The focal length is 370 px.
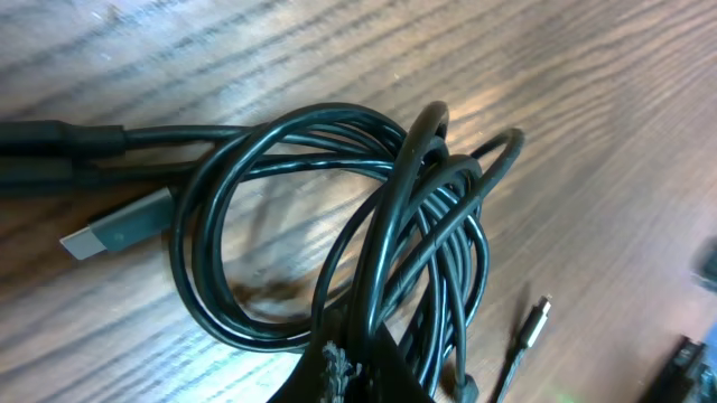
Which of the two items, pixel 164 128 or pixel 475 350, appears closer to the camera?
pixel 164 128

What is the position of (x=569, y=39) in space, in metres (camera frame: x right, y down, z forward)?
(0.110, -0.085, 0.188)

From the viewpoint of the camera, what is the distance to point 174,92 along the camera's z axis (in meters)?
0.099

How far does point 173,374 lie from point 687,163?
40.2 centimetres

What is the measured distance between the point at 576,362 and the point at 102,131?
0.320m

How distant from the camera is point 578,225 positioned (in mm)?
231

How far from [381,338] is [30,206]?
0.295 feet

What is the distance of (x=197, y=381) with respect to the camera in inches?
4.68

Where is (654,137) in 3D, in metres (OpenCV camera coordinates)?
(0.217, -0.048, 0.264)

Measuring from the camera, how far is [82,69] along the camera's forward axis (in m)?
0.088

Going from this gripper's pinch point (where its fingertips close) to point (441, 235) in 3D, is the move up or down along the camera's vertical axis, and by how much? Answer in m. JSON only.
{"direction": "up", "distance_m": 0.023}

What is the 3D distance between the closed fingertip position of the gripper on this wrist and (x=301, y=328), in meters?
0.036

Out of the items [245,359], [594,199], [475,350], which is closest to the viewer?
[245,359]

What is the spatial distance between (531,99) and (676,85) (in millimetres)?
174

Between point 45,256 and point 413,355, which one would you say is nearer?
point 45,256

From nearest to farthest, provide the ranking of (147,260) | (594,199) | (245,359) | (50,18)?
(50,18) → (147,260) → (245,359) → (594,199)

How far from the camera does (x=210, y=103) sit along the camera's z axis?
0.105m

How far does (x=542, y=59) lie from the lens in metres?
0.180

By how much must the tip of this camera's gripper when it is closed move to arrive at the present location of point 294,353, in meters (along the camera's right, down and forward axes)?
(-0.022, 0.020, 0.033)

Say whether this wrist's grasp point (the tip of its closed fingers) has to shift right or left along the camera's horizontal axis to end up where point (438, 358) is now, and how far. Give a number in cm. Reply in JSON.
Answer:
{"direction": "right", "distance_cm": 3.0}

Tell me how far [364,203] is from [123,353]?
0.283ft

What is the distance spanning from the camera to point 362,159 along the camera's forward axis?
0.400 feet

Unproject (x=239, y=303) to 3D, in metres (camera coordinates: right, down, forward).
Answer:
(-0.040, 0.034, 0.121)

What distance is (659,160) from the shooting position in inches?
10.91

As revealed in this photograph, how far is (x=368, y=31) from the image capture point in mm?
127

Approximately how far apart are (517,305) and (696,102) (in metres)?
0.242

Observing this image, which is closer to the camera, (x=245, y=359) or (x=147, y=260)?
(x=147, y=260)
